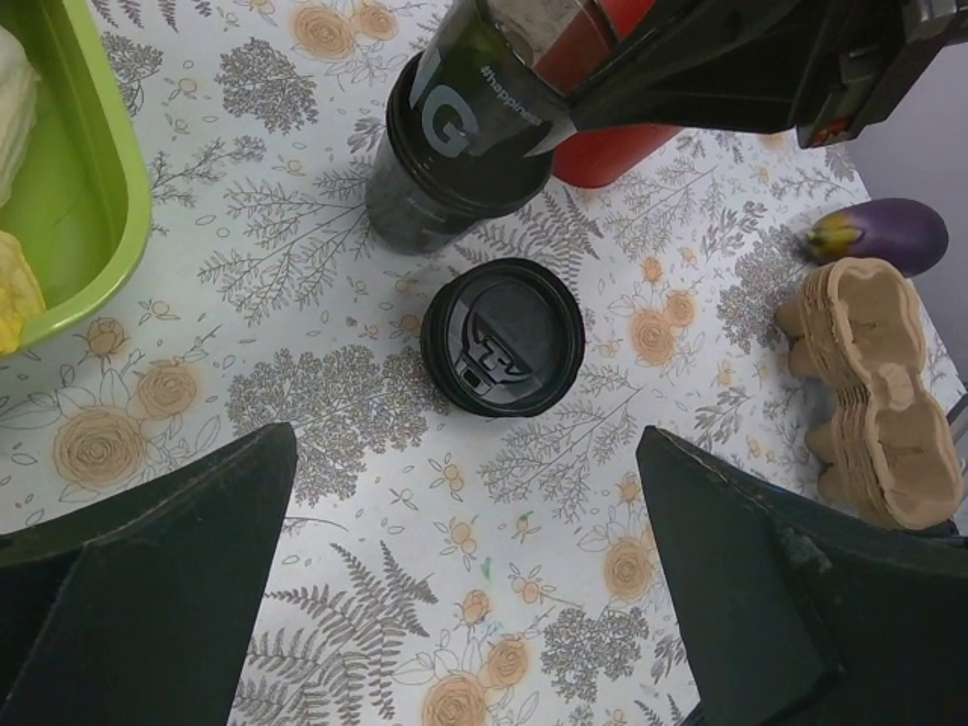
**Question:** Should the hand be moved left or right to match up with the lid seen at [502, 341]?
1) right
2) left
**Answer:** 1) right

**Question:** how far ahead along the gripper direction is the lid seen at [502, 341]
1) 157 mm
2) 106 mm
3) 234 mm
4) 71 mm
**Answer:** 1) 157 mm

